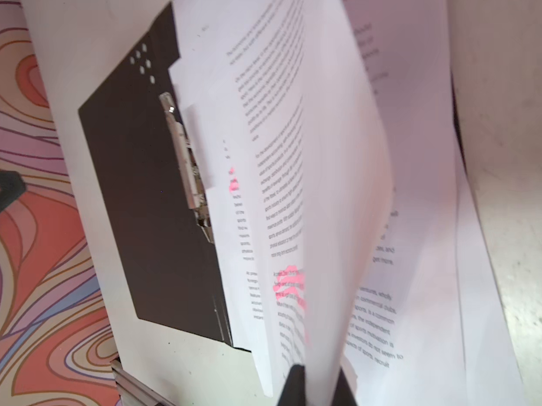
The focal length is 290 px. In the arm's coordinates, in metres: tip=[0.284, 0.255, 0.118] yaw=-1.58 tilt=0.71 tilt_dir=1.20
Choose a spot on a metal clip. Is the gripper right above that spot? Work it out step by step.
Metal clip: pixel (189, 172)
Going straight down, the gripper lands at: (417, 272)
Error right in the image ≈ -0.194 m
Error up in the image ≈ 0.044 m
Image right, in the arm's axes = (cos(yaw), sin(yaw)) = (cos(-1.58), sin(-1.58)) = (-0.009, -1.000)
Image up, in the arm's axes = (-sin(yaw), cos(yaw)) = (1.000, -0.009)
Move = error right × image right + error up × image up = -0.194 × (-0.009, -1.000) + 0.044 × (1.000, -0.009) = (0.046, 0.194) m
Target = tip + move = (0.284, 0.255) + (0.046, 0.194) = (0.330, 0.449) m
Length of the move = √(0.046² + 0.194²) = 0.199 m
Lined up (within 0.02 m)? 0.199 ≥ 0.02, so no
